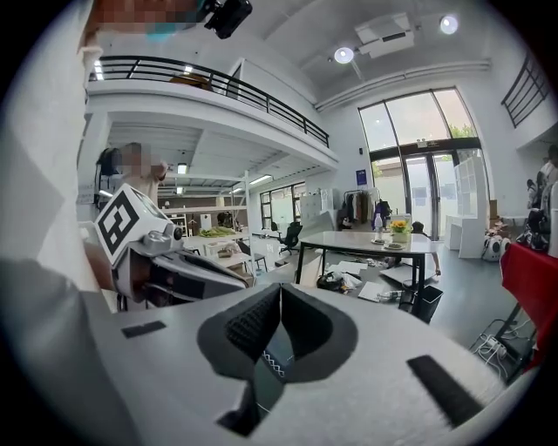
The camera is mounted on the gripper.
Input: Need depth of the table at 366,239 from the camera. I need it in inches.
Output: Roughly 42.6 in
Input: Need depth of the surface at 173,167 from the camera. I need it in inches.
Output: Roughly 110.3 in
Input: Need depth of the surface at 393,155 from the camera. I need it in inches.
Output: Roughly 117.4 in
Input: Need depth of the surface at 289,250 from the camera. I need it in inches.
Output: Roughly 170.6 in
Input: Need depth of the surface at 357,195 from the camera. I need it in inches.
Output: Roughly 134.1 in
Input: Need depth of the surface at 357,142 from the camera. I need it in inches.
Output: Roughly 139.5 in
